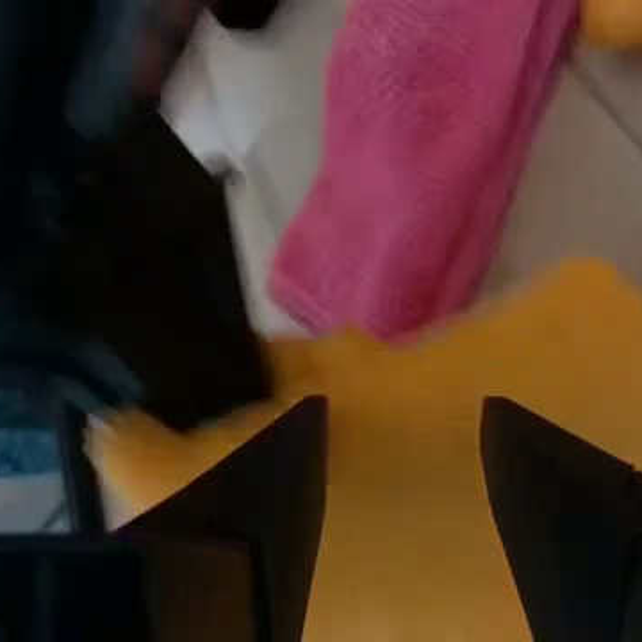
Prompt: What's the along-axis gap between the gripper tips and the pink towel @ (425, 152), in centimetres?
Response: 9.1 centimetres

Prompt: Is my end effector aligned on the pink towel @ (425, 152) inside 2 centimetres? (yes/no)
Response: no

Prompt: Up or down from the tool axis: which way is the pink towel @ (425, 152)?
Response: up

